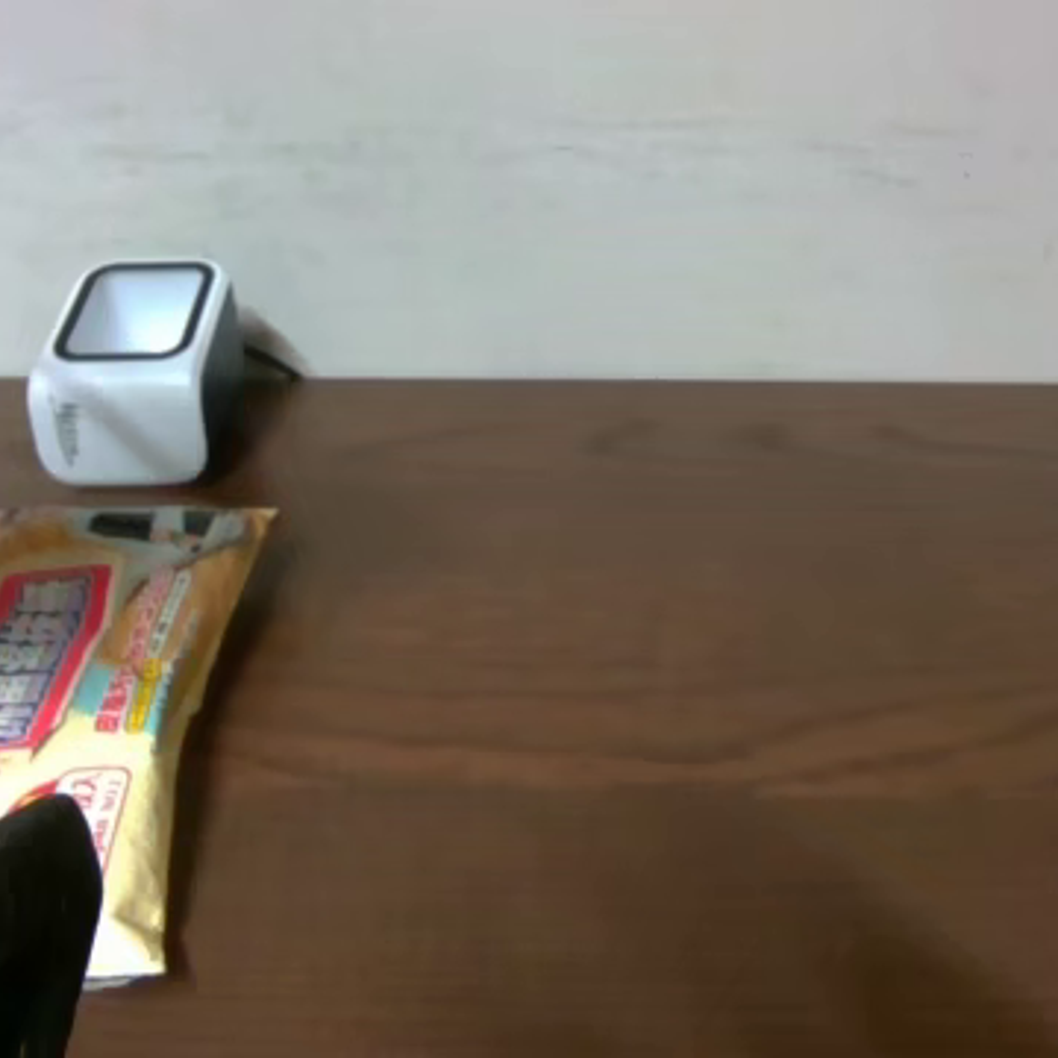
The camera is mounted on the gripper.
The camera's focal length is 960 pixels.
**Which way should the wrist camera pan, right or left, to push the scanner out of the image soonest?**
Right.

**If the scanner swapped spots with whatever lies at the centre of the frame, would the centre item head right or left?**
Left.

